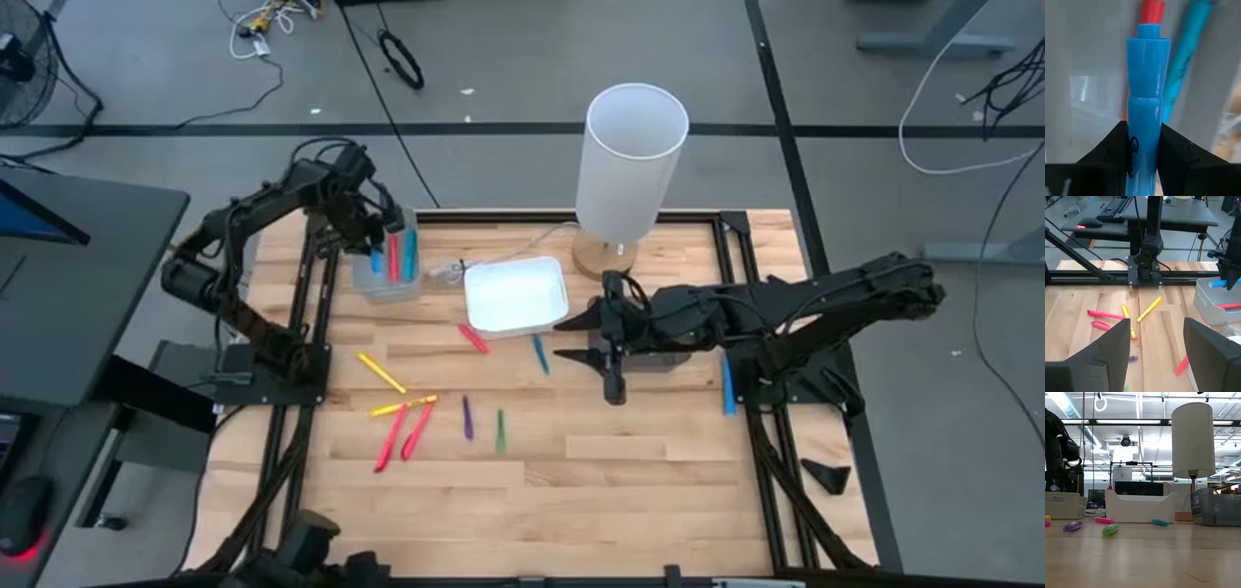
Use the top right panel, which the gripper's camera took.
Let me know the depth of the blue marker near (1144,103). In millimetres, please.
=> roughly 76 millimetres
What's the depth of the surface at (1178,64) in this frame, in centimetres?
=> roughly 16.7 centimetres
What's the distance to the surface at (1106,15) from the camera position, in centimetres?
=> roughly 14.4 centimetres
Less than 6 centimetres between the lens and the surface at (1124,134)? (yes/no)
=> no
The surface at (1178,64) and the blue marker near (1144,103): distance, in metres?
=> roughly 0.102 metres
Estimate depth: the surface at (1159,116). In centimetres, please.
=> roughly 8.1 centimetres
